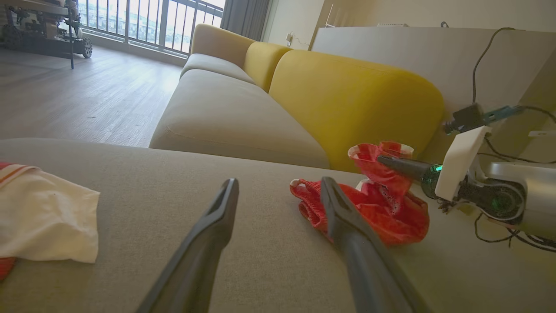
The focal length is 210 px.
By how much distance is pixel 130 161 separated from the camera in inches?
13.00

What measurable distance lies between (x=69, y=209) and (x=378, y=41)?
1.364 m

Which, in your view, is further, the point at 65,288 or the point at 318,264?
the point at 318,264

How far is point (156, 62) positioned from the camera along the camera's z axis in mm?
3037

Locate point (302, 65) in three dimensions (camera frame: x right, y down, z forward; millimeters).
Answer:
(138, -567, 1195)

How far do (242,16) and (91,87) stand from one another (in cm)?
257.0

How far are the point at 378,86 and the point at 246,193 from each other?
604 mm

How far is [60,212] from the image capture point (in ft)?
0.631

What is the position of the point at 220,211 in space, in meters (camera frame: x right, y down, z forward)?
(-0.022, 0.018, 0.082)

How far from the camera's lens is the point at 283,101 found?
4.427ft

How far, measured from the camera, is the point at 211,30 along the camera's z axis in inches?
97.25

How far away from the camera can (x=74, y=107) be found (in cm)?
120.3

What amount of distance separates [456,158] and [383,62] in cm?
102.0

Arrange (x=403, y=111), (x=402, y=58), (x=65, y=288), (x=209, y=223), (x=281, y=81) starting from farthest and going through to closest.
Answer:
(x=281, y=81), (x=402, y=58), (x=403, y=111), (x=65, y=288), (x=209, y=223)

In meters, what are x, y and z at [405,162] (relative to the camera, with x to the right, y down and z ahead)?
(0.182, -0.004, 0.301)

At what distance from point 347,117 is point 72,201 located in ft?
2.513

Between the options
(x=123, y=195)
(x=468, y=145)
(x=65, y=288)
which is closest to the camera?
(x=65, y=288)

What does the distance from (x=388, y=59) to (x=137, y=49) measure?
11.633 ft

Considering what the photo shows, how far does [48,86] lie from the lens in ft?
4.376

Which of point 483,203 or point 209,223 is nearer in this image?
point 209,223

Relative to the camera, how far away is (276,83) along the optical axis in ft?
4.944

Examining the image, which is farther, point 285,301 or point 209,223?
point 285,301

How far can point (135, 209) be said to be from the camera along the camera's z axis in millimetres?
247
